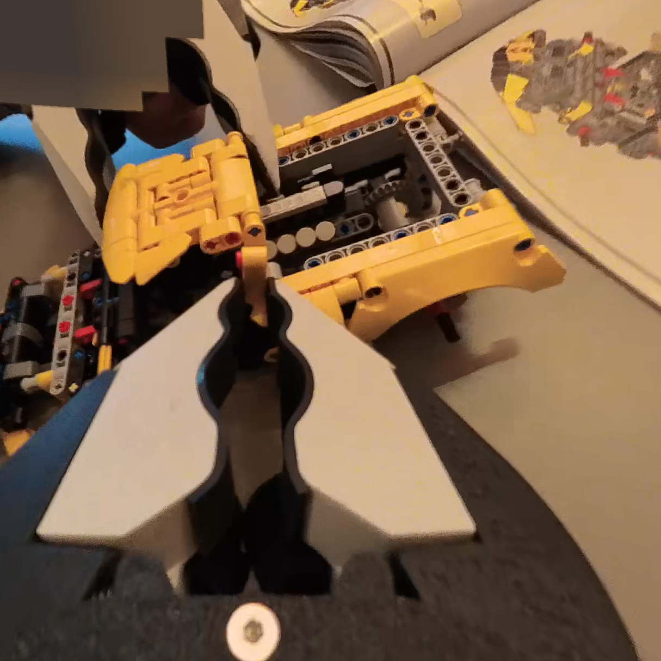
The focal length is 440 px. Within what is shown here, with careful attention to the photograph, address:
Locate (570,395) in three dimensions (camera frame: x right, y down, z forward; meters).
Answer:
(0.081, 0.023, 0.168)

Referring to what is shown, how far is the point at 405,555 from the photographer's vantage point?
0.064 meters

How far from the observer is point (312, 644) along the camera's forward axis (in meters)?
0.049

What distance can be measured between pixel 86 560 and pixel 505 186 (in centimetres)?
22.0

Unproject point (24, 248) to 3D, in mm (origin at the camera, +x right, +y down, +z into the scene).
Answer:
(-209, -55, 268)

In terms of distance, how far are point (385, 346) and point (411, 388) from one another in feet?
0.313

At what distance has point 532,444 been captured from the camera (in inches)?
6.34

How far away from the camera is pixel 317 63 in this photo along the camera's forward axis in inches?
12.31

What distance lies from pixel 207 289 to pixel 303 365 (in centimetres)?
9.1

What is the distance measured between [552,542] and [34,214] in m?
0.348

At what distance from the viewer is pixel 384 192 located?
0.189m

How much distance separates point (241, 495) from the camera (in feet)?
0.543

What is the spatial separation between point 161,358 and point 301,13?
1.178ft

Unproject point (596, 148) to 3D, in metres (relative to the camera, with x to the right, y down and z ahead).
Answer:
(0.114, -0.080, 0.215)

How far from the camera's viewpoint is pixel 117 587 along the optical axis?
54mm

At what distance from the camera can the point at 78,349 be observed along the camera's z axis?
18.3cm

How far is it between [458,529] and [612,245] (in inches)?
6.60

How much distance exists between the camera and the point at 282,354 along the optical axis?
0.345ft
